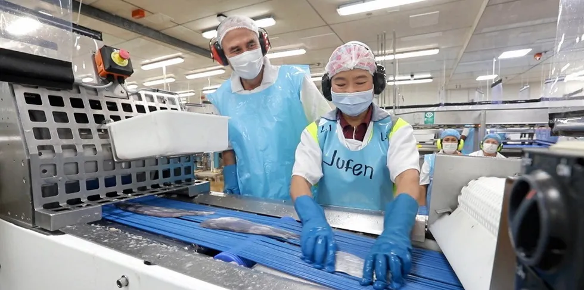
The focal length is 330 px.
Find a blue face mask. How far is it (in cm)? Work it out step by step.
Position in the image: (353, 102)
Edge pixels: (332, 102), (372, 100)
Size in pixels = sqrt((372 - 332)^2 + (102 - 100)^2) = 40 px
Actual size ≈ 14.3 cm
Depth = focal length * actual size / size in pixels = 330 * 14.3 / 40 = 118.0 cm
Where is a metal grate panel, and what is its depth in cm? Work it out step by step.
Position in the image: (90, 149)
Edge pixels: (24, 131), (199, 183)
Size in pixels = sqrt((199 - 24)^2 + (183 - 131)^2) = 183 px
Actual size ≈ 52.6 cm
Depth = focal length * actual size / size in pixels = 330 * 52.6 / 183 = 94.9 cm
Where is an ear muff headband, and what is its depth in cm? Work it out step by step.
Position in the image: (376, 80)
Edge pixels: (320, 87), (385, 74)
Size in pixels = sqrt((385 - 320)^2 + (87 - 74)^2) = 66 px
Actual size ≈ 24.5 cm
Depth = focal length * actual size / size in pixels = 330 * 24.5 / 66 = 122.5 cm
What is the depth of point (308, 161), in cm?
116.1
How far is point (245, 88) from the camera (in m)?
1.634
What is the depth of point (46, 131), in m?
0.904
